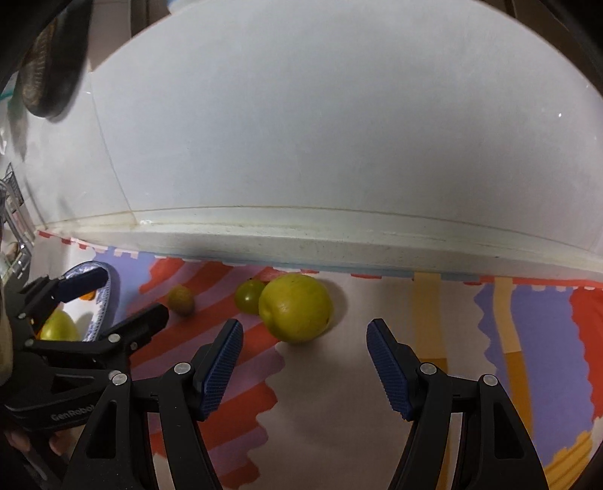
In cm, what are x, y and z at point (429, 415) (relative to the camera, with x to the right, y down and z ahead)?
(3.7, 4.6, 5.0)

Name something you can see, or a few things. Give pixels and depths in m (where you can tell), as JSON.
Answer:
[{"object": "green fruit", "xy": [58, 326]}, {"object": "apple", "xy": [296, 307], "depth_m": 0.139}]

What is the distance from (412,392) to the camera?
65 mm

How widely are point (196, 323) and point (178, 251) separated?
9.1 centimetres

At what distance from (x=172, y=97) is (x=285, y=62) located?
0.09m

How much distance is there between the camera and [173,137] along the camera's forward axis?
15.0cm

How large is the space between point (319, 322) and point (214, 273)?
0.12 m

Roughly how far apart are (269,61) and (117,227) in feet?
0.89

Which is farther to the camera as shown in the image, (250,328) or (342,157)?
(250,328)

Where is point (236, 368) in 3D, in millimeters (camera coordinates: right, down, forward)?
(-49, 78, 150)

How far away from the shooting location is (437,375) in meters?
0.07

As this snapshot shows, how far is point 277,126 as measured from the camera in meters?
0.14

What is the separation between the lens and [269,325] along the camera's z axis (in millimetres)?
148

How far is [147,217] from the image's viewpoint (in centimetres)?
22.1

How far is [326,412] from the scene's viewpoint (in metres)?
0.12

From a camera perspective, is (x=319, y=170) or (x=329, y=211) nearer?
(x=319, y=170)

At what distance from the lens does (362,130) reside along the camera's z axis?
130 millimetres
